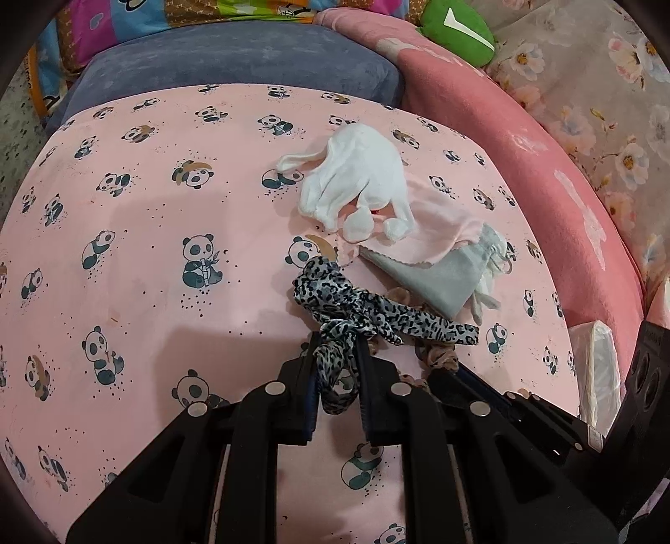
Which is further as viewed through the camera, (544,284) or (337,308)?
(544,284)

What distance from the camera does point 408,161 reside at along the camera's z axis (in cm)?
24.1

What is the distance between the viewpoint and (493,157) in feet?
1.245

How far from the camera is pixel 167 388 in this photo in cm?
10.3

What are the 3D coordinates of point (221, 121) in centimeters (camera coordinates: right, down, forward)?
(-11.1, -14.2, 19.1)

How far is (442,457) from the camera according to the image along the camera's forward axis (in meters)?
0.048

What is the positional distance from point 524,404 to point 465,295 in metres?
0.082

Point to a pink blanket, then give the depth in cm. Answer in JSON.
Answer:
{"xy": [523, 138], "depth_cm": 35.9}

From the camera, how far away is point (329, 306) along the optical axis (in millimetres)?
123

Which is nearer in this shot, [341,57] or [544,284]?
[544,284]

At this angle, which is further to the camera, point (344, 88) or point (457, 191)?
point (344, 88)

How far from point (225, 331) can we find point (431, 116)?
56.1 centimetres

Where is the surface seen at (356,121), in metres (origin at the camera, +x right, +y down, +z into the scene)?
(0.016, -0.167, 0.246)

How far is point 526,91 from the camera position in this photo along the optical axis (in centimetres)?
63.8

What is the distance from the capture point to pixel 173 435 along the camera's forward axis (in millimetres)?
52

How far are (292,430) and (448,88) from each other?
58.7cm

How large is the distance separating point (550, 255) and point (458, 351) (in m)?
0.357

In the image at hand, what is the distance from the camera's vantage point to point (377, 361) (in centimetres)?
9.5
